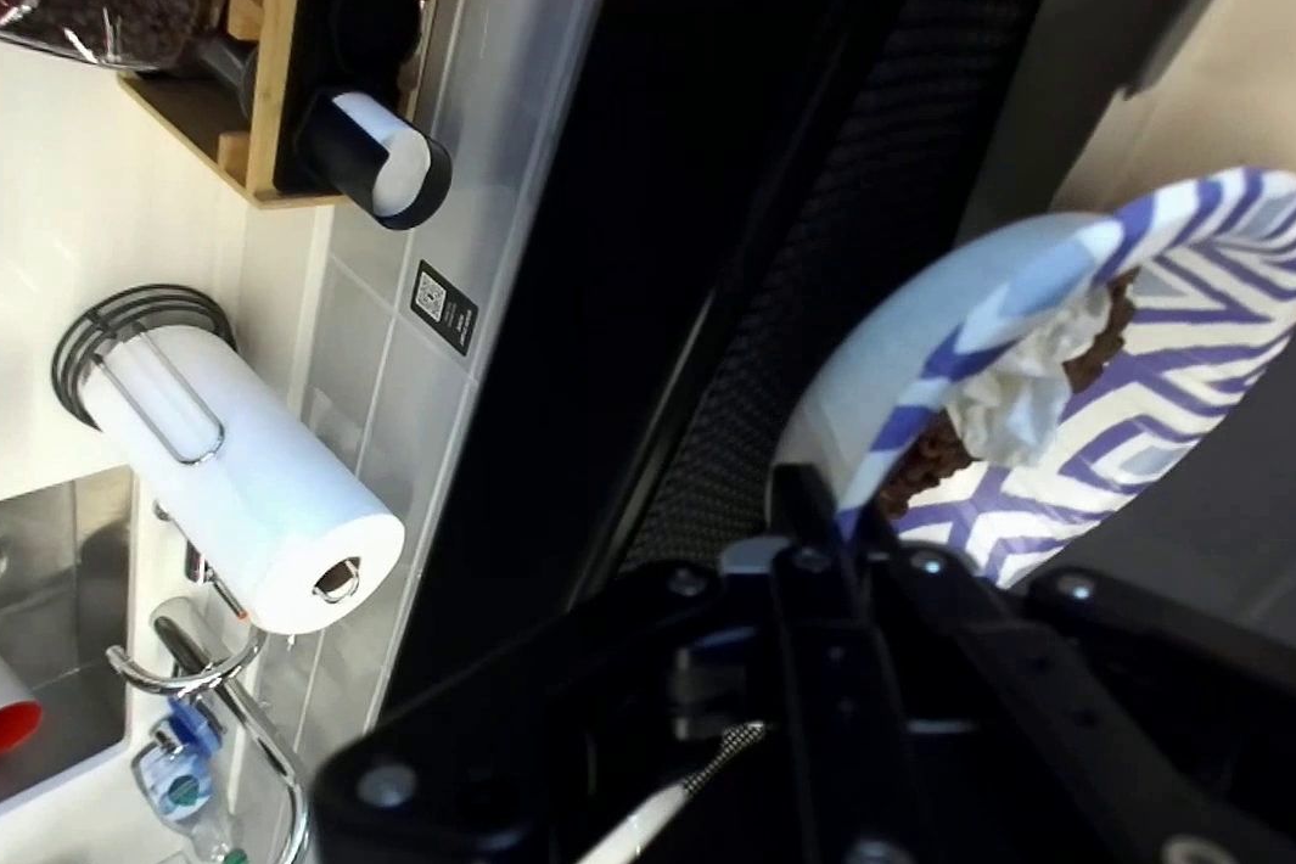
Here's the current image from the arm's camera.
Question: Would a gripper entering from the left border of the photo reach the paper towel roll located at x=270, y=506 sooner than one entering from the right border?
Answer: yes

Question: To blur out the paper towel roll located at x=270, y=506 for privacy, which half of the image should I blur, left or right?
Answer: left

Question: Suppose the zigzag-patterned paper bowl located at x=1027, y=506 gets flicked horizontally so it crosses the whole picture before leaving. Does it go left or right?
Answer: left

